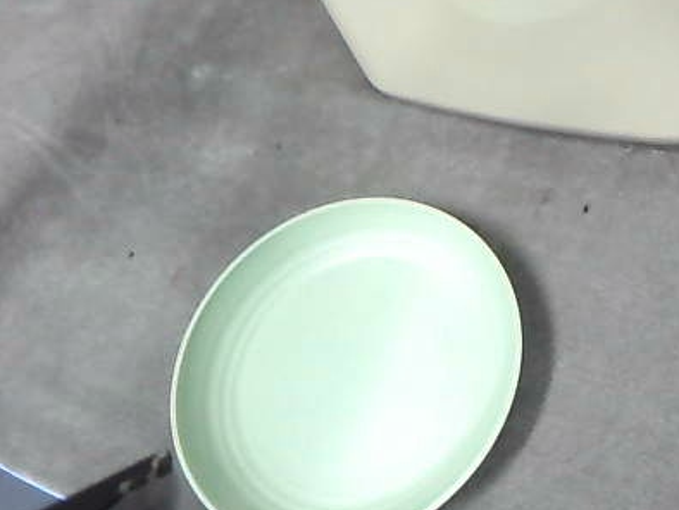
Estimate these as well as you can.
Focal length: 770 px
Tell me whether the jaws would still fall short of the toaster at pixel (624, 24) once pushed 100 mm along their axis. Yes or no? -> yes
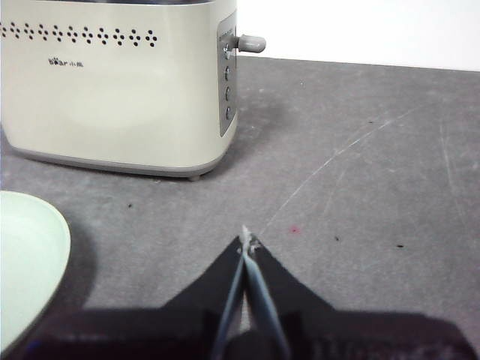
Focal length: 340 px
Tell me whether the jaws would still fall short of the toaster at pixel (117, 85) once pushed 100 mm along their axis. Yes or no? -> yes
